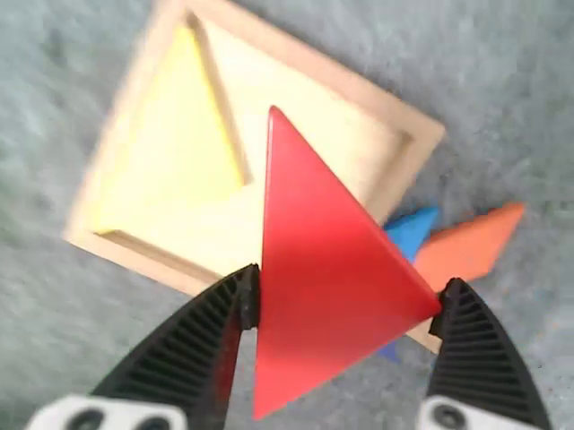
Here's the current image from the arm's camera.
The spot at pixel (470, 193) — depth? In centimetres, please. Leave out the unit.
18.7
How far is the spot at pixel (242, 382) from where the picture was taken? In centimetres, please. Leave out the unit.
22.1
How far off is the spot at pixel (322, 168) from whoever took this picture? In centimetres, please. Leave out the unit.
9.7
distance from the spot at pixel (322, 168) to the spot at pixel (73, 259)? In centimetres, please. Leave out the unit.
15.0
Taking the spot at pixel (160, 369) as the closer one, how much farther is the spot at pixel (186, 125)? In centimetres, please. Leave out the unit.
8.0
